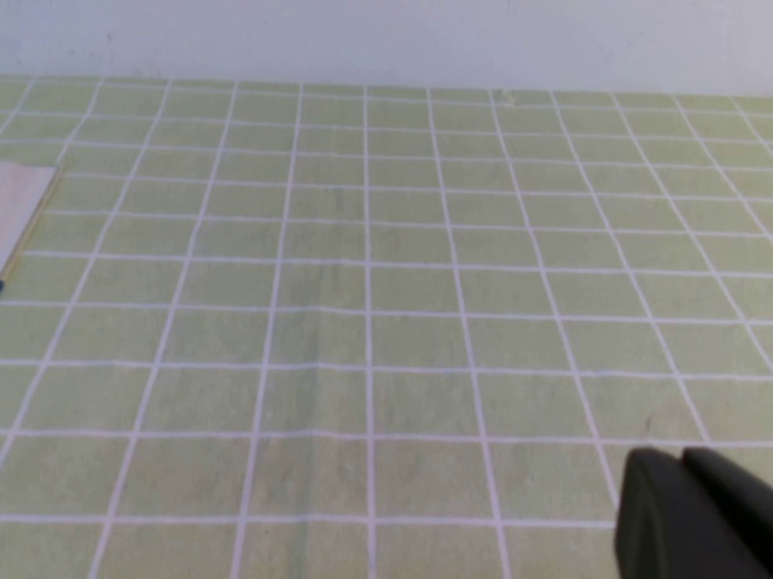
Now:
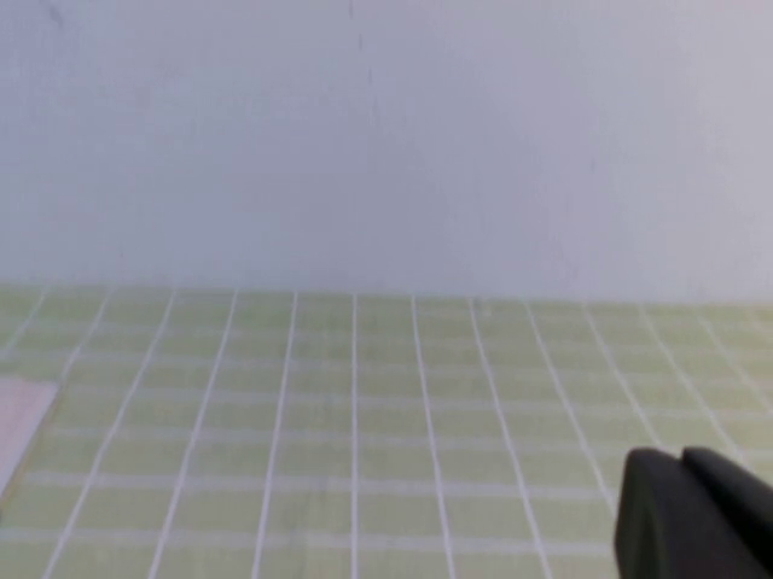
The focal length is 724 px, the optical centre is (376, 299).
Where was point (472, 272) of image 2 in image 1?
[493, 65]
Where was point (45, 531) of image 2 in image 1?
[49, 304]
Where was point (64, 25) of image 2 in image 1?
out of view
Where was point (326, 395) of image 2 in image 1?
[336, 184]
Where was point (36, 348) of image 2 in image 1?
[28, 133]
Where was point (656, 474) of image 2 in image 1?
on the gripper
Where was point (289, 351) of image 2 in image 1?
[295, 141]
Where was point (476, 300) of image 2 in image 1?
[496, 94]
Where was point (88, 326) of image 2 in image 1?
[81, 112]
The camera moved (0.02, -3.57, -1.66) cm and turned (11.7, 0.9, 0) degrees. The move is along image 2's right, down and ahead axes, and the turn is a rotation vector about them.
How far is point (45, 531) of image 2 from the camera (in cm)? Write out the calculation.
In image 1: (49, 304)
Lens distortion: small
With the camera's turn undone = (49, 304) rotated by (-11.7, -0.9, 0) degrees = (28, 455)
Parallax in y = 455 - 531 = -76 px
Pixels from centre = 455 - 299 = 156 px
Depth = (focal length × move down - pixels from centre × move ahead) / parallax = (724 × (-3.57) - 156 × (-1.66)) / (-76) = (-2584.68 - (-258.96)) / (-76) = -2325.72 / (-76) = 30.6 cm
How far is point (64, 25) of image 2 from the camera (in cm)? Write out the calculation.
In image 1: out of view, so can't triangulate
Estimated depth ≈ 45.1 cm
